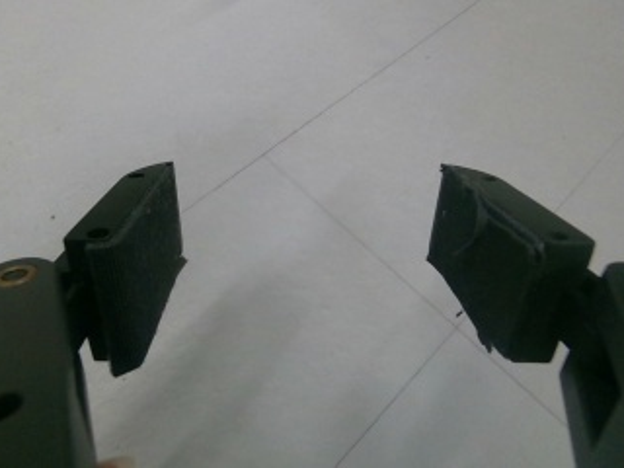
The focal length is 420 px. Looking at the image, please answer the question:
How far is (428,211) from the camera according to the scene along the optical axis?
160 millimetres

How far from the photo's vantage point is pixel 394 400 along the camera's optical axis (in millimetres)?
127

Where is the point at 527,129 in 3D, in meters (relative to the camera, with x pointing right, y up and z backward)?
(0.089, 0.043, -0.183)

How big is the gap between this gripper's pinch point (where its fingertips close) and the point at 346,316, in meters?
0.046

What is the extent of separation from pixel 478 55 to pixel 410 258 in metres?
0.114

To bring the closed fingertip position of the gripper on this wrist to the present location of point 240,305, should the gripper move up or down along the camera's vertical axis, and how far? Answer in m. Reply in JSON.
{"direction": "down", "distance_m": 0.028}

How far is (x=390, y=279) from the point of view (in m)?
0.146

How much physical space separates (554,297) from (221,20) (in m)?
0.187

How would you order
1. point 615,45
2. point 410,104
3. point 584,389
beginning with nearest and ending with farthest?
point 584,389
point 410,104
point 615,45

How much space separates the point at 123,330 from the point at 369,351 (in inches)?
3.05

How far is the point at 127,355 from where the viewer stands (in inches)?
3.33

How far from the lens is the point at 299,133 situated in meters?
0.172

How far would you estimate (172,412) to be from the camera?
11.8 cm

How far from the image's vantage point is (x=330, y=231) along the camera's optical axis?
15.2 cm

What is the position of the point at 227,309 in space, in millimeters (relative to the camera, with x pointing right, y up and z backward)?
(-27, -24, -134)

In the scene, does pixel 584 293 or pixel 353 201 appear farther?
pixel 353 201

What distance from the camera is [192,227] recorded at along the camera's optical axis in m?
0.147

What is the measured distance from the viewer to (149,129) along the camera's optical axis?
6.50 inches

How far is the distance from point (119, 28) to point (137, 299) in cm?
16.3

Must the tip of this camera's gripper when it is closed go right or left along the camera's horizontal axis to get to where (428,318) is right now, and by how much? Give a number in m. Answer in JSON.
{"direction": "right", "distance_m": 0.041}

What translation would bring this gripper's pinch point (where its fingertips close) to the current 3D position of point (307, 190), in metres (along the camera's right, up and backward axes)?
(0.002, 0.012, -0.051)

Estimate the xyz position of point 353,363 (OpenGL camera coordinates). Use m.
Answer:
(0.013, -0.040, -0.131)

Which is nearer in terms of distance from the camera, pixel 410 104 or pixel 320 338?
pixel 320 338

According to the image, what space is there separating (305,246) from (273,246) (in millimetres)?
11

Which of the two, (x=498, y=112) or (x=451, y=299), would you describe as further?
(x=498, y=112)

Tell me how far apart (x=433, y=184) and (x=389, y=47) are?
7.7 cm

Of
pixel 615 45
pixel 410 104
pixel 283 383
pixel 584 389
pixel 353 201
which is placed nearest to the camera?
pixel 584 389
